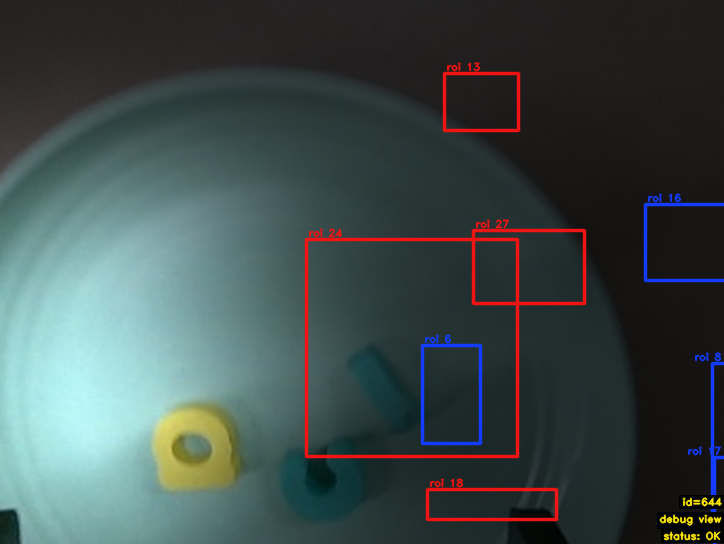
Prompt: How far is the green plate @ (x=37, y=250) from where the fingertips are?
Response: roughly 4.5 in

